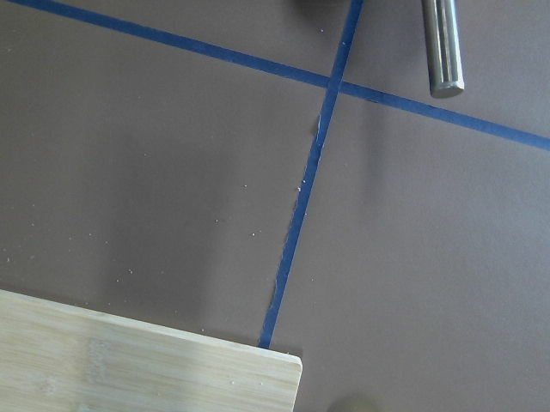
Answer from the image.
[INFO] estimated depth of point (294, 208) (millimetres): 346
[INFO] camera depth of the cutting board at (129, 369) (millimetres): 334
[INFO] steel handle pixel: (443, 42)
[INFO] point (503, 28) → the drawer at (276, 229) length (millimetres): not in this picture
